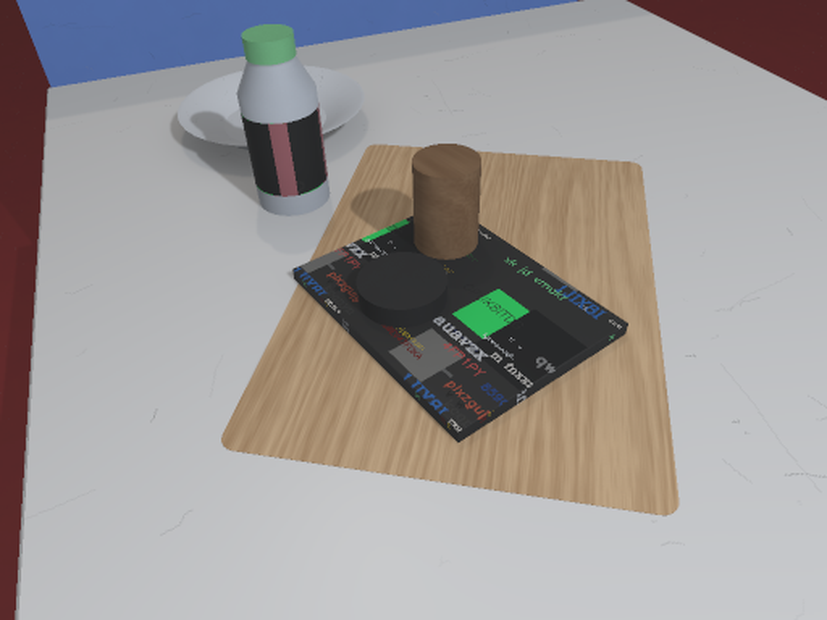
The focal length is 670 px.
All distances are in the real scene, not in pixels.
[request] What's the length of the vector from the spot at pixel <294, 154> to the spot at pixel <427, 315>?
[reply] approximately 15cm
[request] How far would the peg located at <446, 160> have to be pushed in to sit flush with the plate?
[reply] approximately 5cm
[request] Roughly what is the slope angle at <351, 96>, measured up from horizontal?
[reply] approximately 28 deg
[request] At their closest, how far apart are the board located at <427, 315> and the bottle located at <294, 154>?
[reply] approximately 6cm
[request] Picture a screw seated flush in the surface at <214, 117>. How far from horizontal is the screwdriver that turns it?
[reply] approximately 61 deg
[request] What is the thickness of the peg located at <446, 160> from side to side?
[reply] approximately 4cm
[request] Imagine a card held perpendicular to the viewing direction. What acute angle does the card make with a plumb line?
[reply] approximately 42 deg
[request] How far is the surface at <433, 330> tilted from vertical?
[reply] approximately 89 deg
